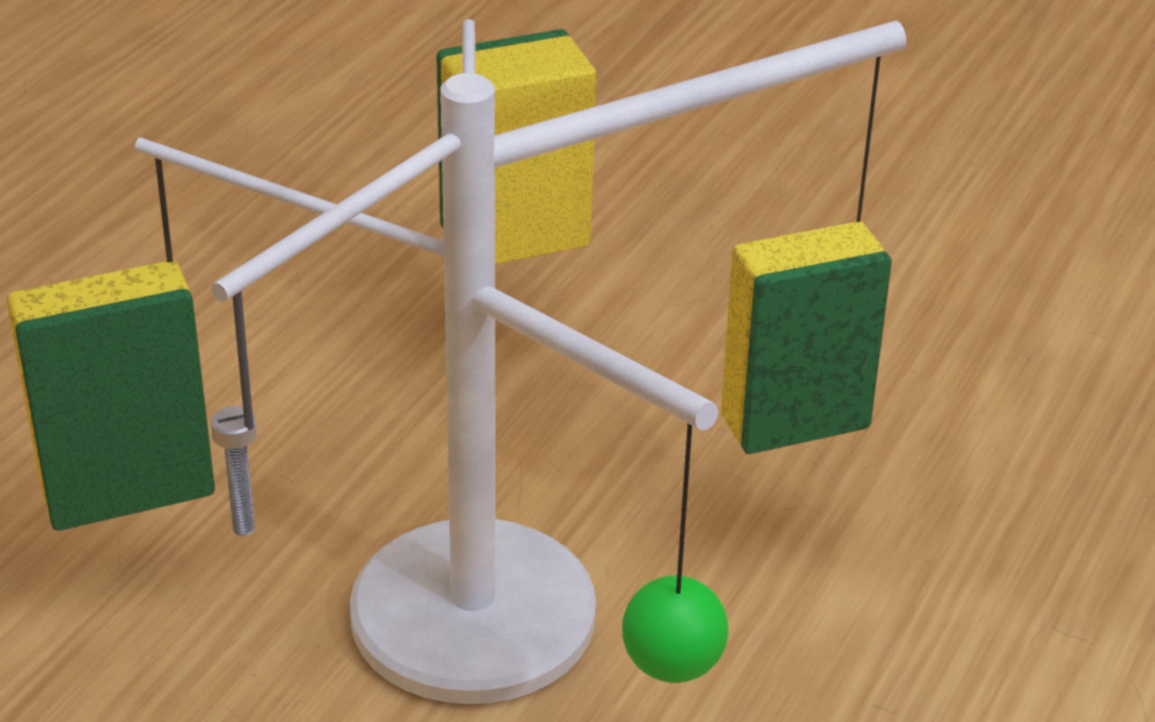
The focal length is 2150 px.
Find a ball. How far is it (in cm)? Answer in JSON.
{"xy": [675, 629], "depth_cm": 78.2}
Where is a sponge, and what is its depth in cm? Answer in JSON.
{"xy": [804, 336], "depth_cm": 87.0}
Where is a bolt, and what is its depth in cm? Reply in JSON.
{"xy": [237, 464], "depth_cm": 74.4}
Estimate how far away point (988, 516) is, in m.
1.00
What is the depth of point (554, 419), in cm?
104.7
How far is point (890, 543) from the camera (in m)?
0.98
